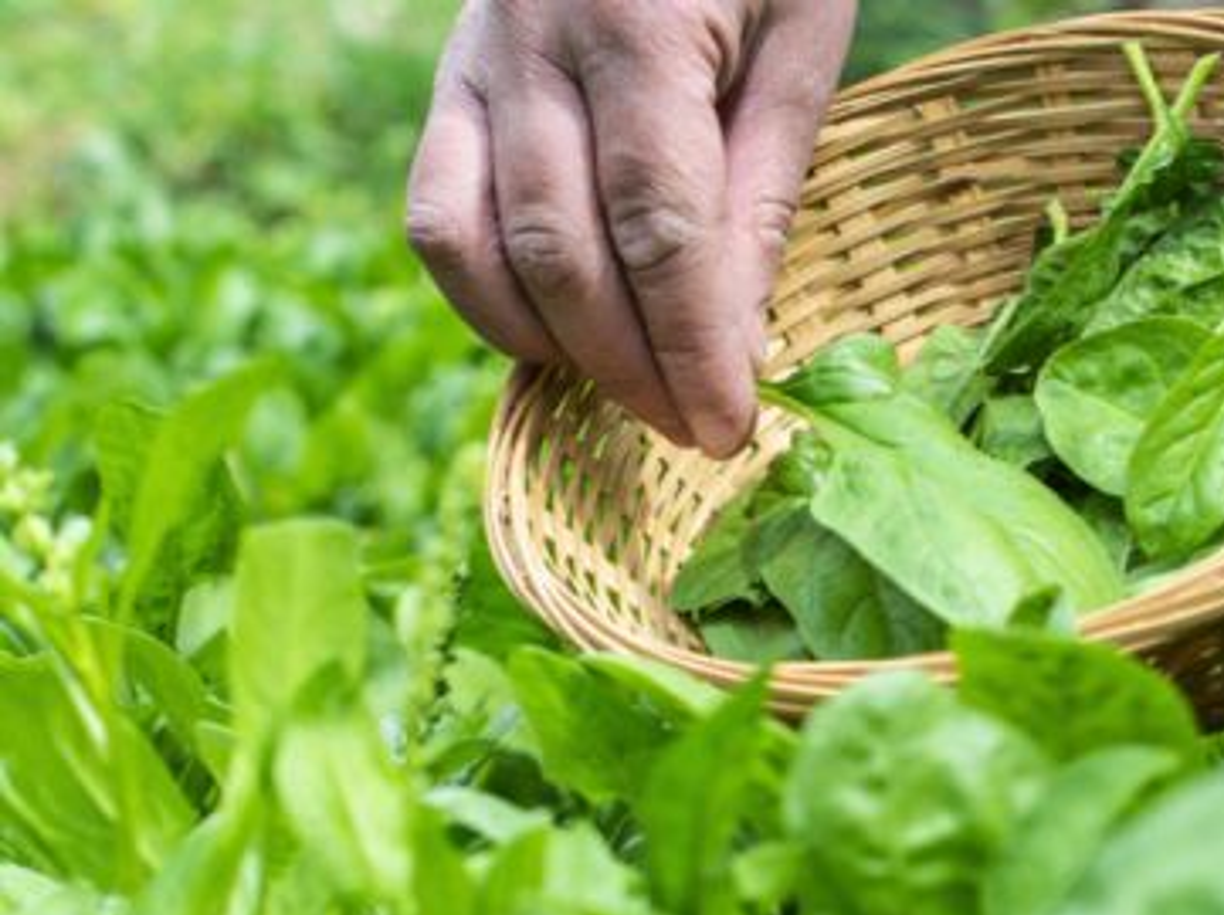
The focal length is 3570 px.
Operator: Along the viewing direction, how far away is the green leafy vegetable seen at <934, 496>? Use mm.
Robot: ~878 mm.
